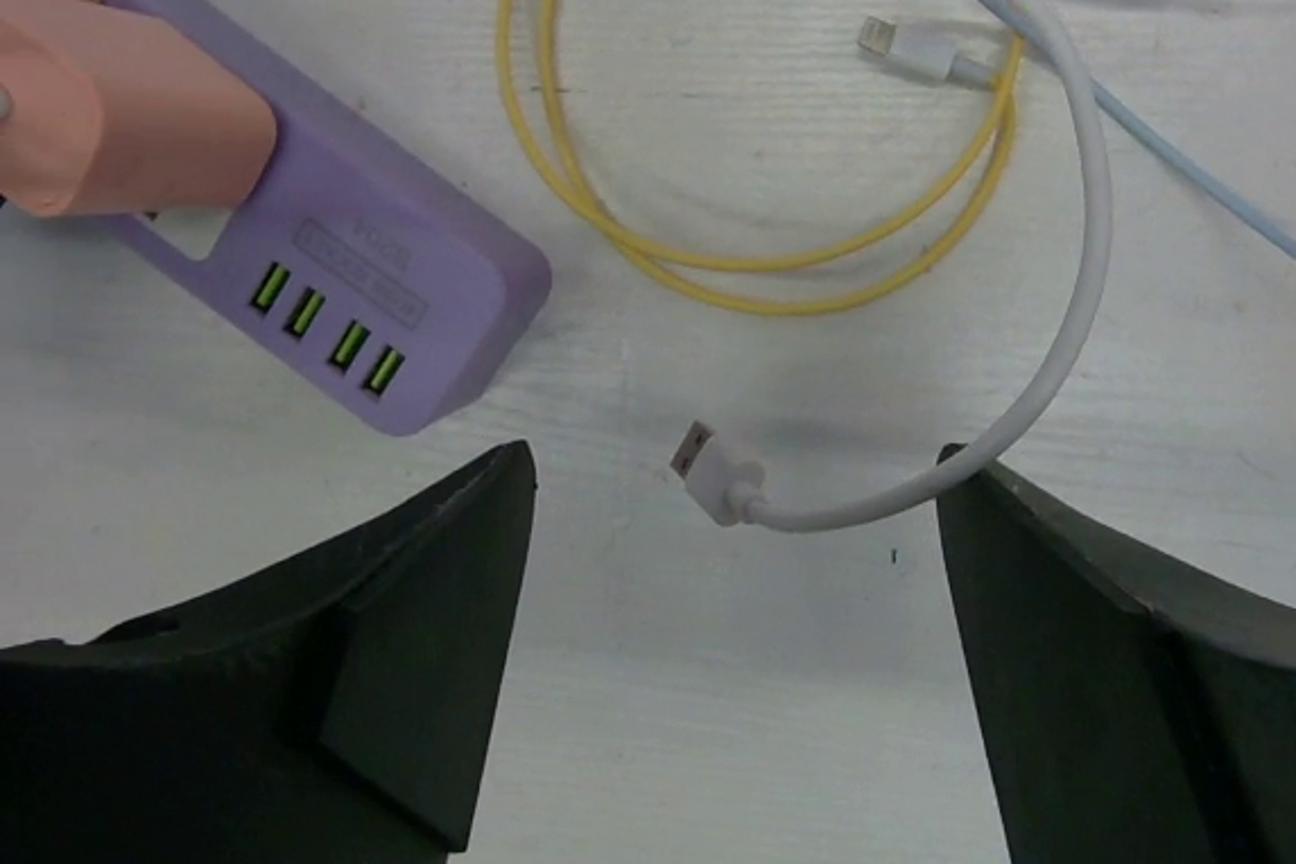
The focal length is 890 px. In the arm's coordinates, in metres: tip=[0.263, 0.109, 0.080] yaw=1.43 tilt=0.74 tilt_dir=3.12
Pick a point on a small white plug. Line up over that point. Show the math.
Small white plug: pixel (720, 473)
Where the gripper would land: (768, 390)
Error right in the image ≈ -0.012 m
Error up in the image ≈ -0.021 m
Image right, in the arm's axes = (cos(yaw), sin(yaw)) = (cos(1.43), sin(1.43)) = (0.140, 0.990)
Image up, in the arm's axes = (-sin(yaw), cos(yaw)) = (-0.990, 0.140)
Move = error right · image right + error up · image up = -0.012 · (0.140, 0.990) + (-0.021) · (-0.990, 0.140) = (0.019, -0.015) m
New position = tip + move = (0.263, 0.109) + (0.019, -0.015) = (0.282, 0.094) m
Distance to move = √(0.019² + (-0.015)²) = 0.024 m
Lined up already (within 0.02 m)? 0.024 ≥ 0.02, so no
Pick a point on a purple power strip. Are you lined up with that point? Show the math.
Purple power strip: pixel (424, 281)
Where the gripper would land: (768, 390)
Error right in the image ≈ -0.072 m
Error up in the image ≈ 0.028 m
Image right, in the arm's axes = (cos(yaw), sin(yaw)) = (cos(1.43), sin(1.43)) = (0.140, 0.990)
Image up, in the arm's axes = (-sin(yaw), cos(yaw)) = (-0.990, 0.140)
Move = error right · image right + error up · image up = -0.072 · (0.140, 0.990) + 0.028 · (-0.990, 0.140) = (-0.038, -0.067) m
New position = tip + move = (0.263, 0.109) + (-0.038, -0.067) = (0.225, 0.042) m
Distance to move = √((-0.038)² + (-0.067)²) = 0.077 m
Lined up (within 0.02 m)? 0.077 ≥ 0.02, so no
